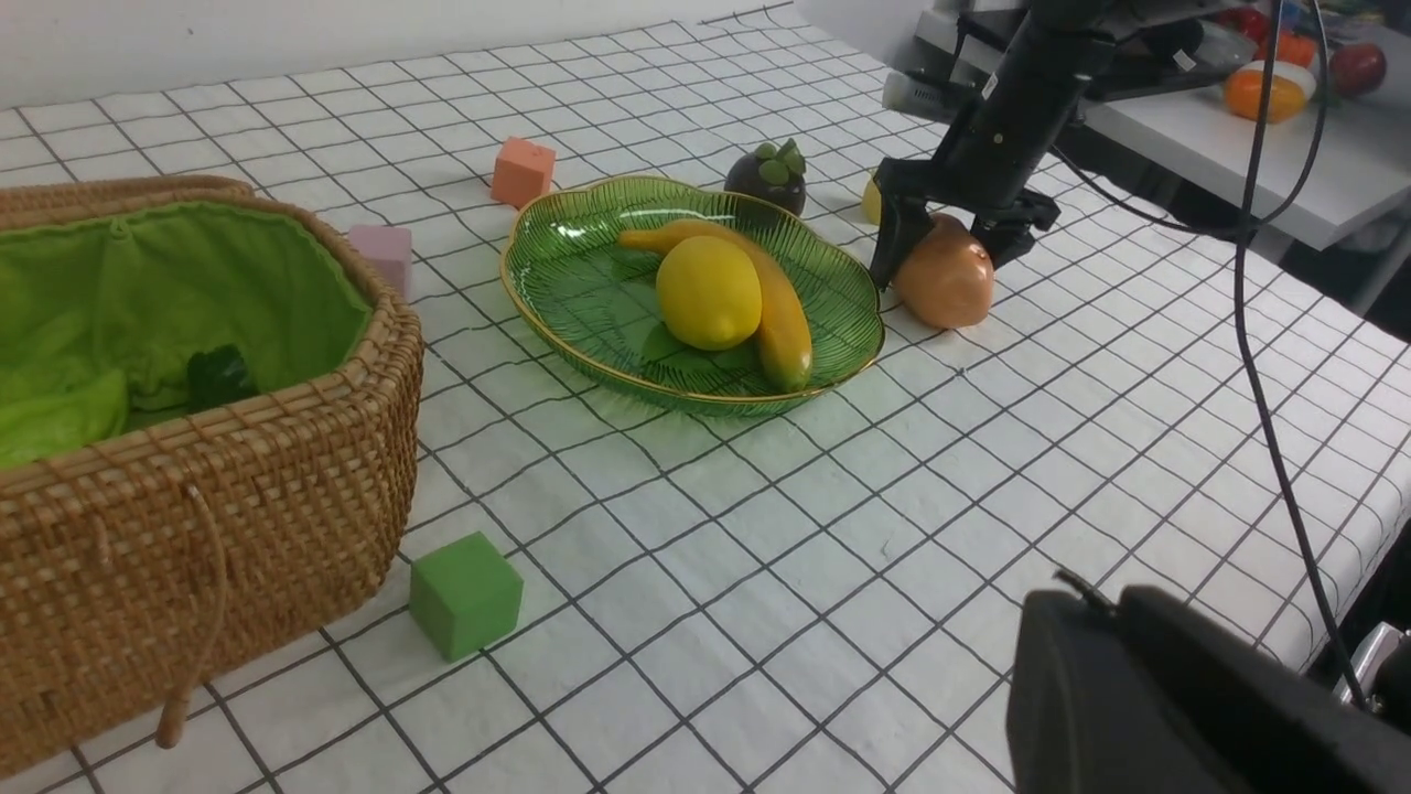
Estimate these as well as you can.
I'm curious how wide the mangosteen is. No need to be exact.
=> approx. 5 centimetres
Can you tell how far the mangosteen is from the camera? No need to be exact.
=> approx. 75 centimetres
